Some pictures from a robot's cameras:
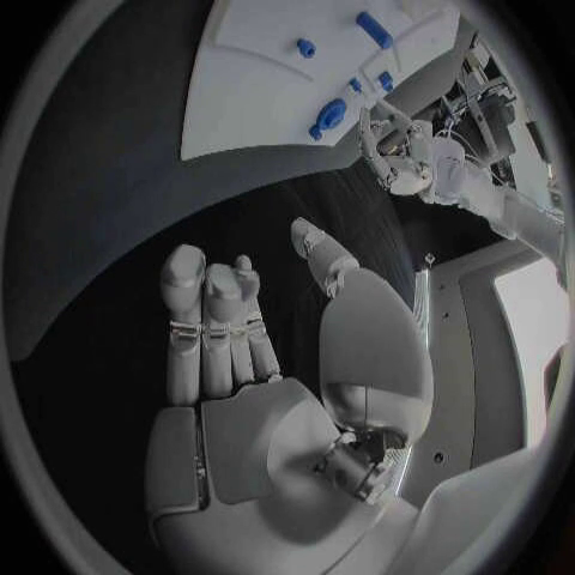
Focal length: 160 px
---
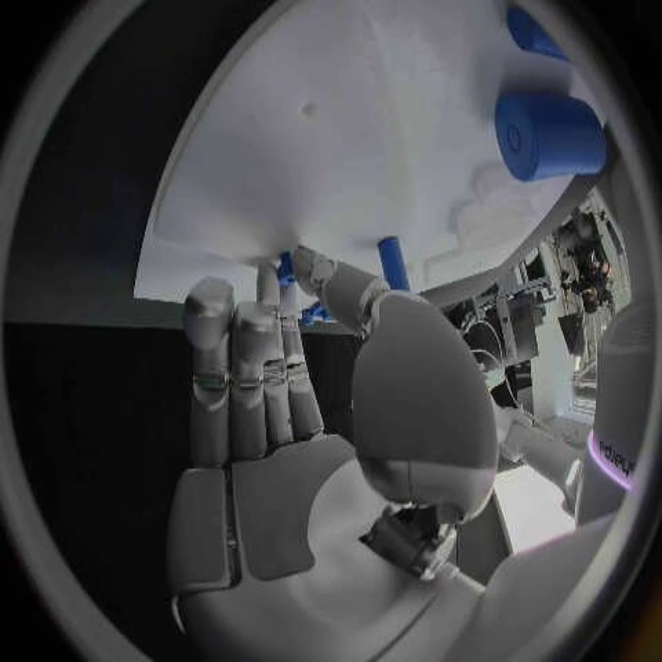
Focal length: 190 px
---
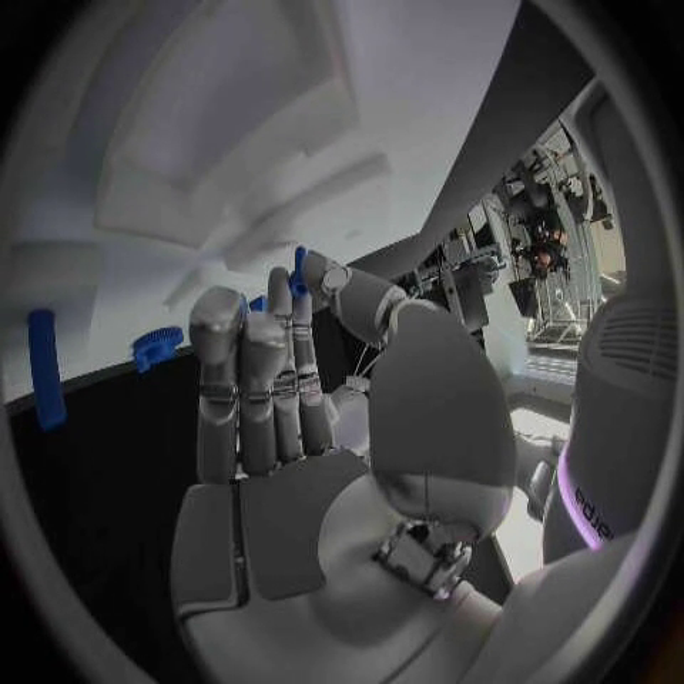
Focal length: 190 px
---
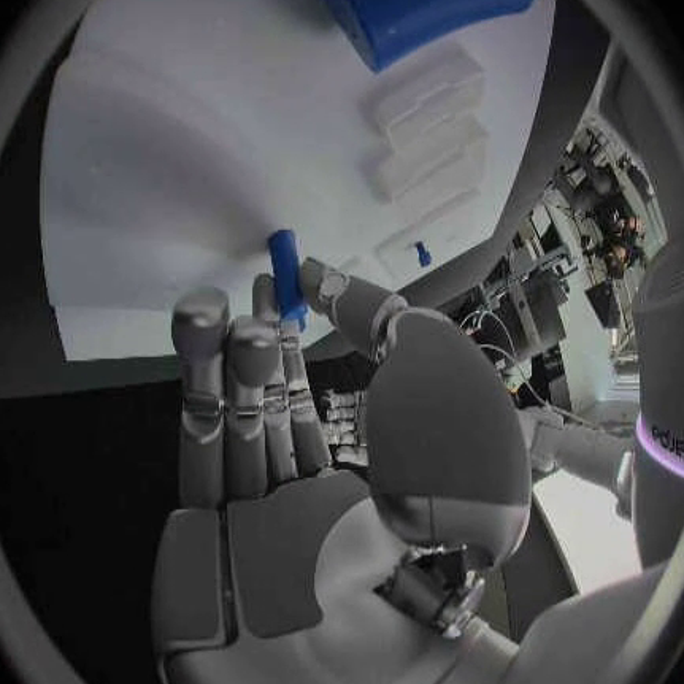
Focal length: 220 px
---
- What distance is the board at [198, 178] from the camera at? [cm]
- Seen from the camera, the board at [198, 178] lies at a depth of 6.6 centimetres.
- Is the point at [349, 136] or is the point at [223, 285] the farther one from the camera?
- From the camera's viewpoint, the farther of the point at [349, 136] and the point at [223, 285] is the point at [223, 285].
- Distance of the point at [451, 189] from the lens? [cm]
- Seen from the camera, the point at [451, 189] lies at a depth of 14.8 centimetres.
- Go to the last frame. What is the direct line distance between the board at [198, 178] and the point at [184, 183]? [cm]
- distance from the board at [198, 178] to the point at [184, 183] is roughly 0.6 centimetres
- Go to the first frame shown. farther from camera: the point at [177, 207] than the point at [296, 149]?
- No.
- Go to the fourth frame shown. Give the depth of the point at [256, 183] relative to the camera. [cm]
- Looking through the camera, the point at [256, 183] is about 8.5 centimetres away.
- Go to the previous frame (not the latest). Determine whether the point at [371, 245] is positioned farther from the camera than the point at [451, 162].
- Yes.
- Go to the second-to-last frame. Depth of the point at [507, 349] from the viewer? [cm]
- In camera coordinates, the point at [507, 349] has a depth of 259.5 centimetres.
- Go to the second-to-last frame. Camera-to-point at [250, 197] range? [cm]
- The camera is separated from the point at [250, 197] by 7.2 centimetres.
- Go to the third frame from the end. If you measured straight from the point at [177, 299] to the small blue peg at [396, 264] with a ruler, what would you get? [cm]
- The distance of the point at [177, 299] from the small blue peg at [396, 264] is about 20.8 centimetres.
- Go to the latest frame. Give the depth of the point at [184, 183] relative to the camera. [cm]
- Judging by eye, the point at [184, 183] is 6.3 centimetres from the camera.
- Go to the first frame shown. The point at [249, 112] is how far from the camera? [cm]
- The point at [249, 112] appears at a camera distance of 14.3 centimetres.
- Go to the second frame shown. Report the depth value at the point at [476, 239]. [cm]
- The point at [476, 239] sits 14.8 centimetres from the camera.
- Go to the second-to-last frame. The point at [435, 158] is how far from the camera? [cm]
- The point at [435, 158] has a depth from the camera of 8.5 centimetres.
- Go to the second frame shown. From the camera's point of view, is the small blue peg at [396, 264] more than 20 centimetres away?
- No.
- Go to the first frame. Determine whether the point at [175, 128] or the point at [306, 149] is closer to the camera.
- Between the point at [175, 128] and the point at [306, 149], the one closer to the camera is the point at [175, 128].
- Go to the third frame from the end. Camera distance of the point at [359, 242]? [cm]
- The point at [359, 242] has a depth from the camera of 12.5 centimetres.
